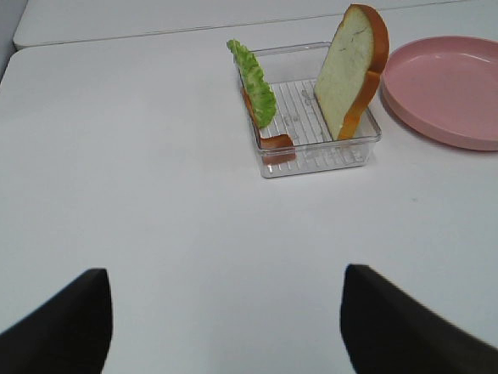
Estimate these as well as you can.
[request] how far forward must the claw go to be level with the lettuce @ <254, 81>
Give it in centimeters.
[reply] 40.9 cm
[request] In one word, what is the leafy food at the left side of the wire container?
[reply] Lettuce
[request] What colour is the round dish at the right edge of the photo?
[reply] The round dish is pink.
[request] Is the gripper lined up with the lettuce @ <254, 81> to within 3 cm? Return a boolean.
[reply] False
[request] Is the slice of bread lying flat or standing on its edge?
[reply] Standing on its edge
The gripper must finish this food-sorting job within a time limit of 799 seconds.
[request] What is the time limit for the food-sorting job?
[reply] The time limit is 799 seconds.
